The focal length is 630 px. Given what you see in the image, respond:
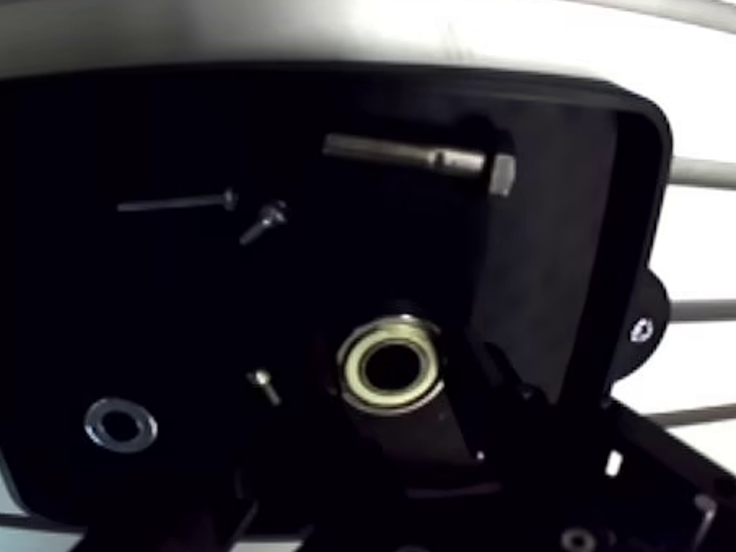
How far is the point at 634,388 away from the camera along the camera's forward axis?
0.213 meters

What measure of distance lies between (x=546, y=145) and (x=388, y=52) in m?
0.049

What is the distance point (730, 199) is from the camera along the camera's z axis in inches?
7.21

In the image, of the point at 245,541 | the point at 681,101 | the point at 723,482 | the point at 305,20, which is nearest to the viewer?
the point at 723,482

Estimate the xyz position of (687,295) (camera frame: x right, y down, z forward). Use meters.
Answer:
(0.112, 0.006, 0.198)

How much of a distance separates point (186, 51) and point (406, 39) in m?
0.055

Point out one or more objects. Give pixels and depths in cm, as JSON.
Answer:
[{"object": "long bolt", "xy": [417, 155], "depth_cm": 14.9}, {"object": "bearing", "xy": [393, 367], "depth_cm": 18.3}, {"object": "washer", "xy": [119, 424], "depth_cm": 18.5}, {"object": "thin pin", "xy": [176, 205], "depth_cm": 15.3}, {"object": "small screw", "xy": [261, 222], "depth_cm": 15.6}]

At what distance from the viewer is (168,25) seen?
0.459 feet

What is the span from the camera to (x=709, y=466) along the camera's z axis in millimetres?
113

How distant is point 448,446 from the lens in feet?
0.685

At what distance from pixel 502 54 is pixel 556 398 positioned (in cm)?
11.3

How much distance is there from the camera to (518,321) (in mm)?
188

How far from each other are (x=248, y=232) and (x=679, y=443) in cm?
11.7

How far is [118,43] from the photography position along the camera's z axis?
140mm

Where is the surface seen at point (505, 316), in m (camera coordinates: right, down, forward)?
(0.042, 0.012, 0.186)

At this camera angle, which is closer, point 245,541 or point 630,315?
point 630,315

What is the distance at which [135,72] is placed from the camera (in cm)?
13.8

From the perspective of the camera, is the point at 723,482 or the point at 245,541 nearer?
the point at 723,482
